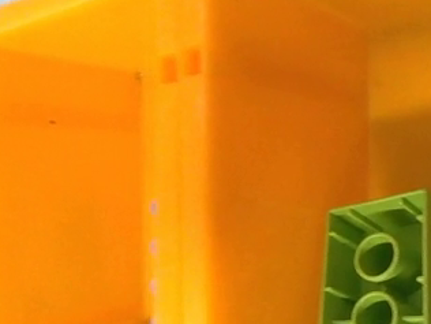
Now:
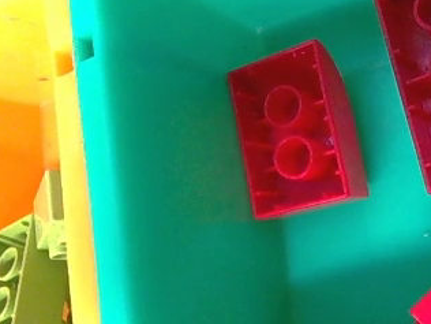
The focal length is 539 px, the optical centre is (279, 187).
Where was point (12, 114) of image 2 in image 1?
[350, 40]
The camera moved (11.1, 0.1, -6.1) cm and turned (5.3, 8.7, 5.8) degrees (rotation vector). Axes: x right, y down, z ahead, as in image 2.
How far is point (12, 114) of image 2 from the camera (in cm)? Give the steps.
In image 1: (350, 40)
Lens distortion: small
Corrected for the turn = (350, 40) rotated by (-5.3, -8.7, -5.8) degrees = (255, 91)
Parallax in x = 255 − 12 = 243 px
Pixels from centre = 255 − 279 = -24 px
Depth = (focal length × move right − pixels from centre × move ahead) / parallax = (539 × 11.1 − (-24) × (-6.1)) / 243 = (5982.9 − 146.4) / 243 = 5836.5 / 243 = 24.0 cm
